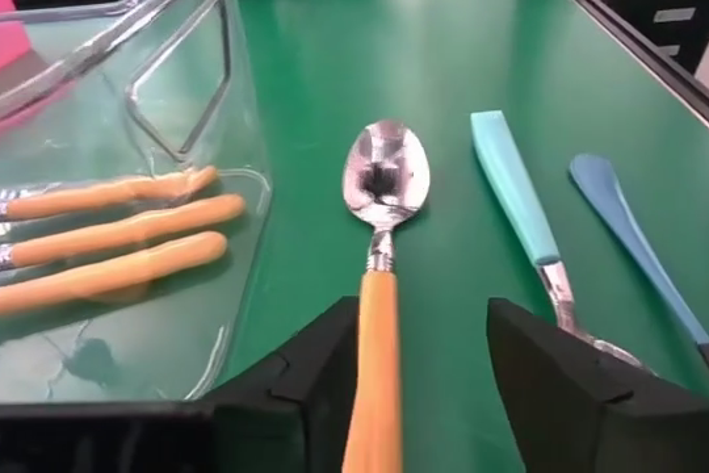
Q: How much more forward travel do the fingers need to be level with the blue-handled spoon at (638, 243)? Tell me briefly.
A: Estimated 6.1cm.
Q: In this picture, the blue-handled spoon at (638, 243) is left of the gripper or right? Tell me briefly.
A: Going by the photo, right.
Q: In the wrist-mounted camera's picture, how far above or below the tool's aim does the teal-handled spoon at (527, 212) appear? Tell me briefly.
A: It's 0.7cm up.
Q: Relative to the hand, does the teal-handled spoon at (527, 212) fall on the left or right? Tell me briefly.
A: Easy: right.
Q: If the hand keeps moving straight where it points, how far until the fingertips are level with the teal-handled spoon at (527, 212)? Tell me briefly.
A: Close to 7.2cm.
